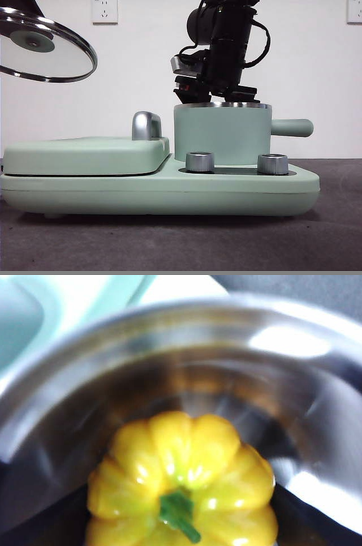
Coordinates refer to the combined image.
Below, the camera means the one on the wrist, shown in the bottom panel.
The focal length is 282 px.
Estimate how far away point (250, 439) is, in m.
0.152
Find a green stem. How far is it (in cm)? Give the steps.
Position in the image: (180, 513)
Opposite edges: (161, 520), (192, 513)
Apparent size = sqrt((192 - 161)^2 + (520 - 513)^2) = 32 px
True size ≈ 1.0 cm
Depth = focal length * true size / apparent size = 282 * 1.0 / 32 = 8.8 cm
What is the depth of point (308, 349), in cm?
12.8
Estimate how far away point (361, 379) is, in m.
0.130
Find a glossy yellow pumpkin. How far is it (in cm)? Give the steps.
Position in the image: (181, 490)
Opposite edges: (88, 493), (272, 493)
Apparent size = 272 - 88 = 184 px
True size ≈ 6.4 cm
Depth = focal length * true size / apparent size = 282 * 6.4 / 184 = 9.8 cm
